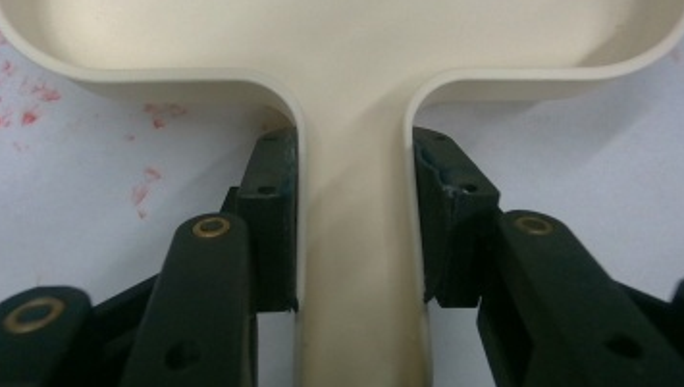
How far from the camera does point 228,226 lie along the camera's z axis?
0.067 m

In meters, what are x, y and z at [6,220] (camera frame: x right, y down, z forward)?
(-0.100, 0.008, 0.121)

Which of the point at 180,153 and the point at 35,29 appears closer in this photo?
the point at 35,29

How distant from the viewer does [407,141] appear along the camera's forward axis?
0.301 ft

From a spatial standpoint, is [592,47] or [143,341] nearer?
[143,341]

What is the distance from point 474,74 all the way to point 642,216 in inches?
3.20

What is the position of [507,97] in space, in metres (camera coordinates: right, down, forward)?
(0.040, -0.023, 0.102)

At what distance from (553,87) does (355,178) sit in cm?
4.9

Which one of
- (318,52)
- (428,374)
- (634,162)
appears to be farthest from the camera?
(634,162)

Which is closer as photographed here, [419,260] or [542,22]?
[419,260]

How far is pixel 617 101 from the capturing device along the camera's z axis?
132 mm

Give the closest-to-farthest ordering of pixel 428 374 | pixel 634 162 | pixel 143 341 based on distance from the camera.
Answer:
1. pixel 143 341
2. pixel 428 374
3. pixel 634 162

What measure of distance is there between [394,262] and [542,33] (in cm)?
7.2

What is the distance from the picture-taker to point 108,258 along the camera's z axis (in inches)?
4.78

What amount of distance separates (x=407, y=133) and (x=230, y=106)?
59 mm

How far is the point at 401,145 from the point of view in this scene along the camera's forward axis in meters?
0.096

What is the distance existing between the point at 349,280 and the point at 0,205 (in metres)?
0.108

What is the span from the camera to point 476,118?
0.129 metres

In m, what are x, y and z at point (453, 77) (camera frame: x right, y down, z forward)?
(0.024, -0.025, 0.090)

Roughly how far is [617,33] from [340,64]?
0.236ft

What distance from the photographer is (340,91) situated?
0.105 meters

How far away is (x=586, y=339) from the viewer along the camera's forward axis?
4.9cm

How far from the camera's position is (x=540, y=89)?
0.320ft
